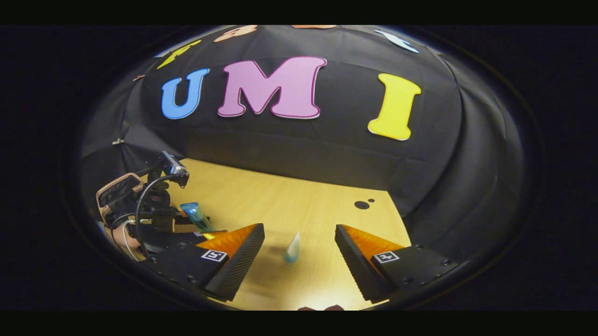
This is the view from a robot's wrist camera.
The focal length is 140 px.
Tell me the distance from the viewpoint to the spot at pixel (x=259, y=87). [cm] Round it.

36

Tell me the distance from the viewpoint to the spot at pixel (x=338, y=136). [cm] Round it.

45

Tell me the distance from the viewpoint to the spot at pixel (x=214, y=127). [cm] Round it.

48

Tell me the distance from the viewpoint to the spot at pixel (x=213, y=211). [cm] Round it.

34

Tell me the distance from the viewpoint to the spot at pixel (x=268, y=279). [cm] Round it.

18

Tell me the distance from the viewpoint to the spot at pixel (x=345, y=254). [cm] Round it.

10

